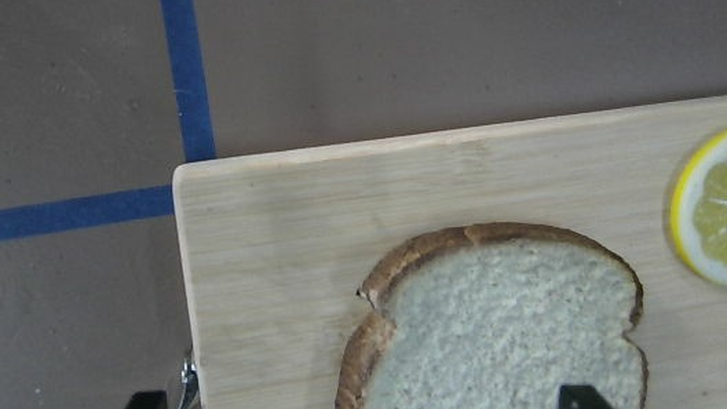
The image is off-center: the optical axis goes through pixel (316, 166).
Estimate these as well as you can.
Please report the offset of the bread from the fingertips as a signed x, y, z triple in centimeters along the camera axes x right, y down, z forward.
(4.6, -1.2, 4.6)

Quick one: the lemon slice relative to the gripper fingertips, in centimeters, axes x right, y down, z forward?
(12.7, -4.9, 6.2)

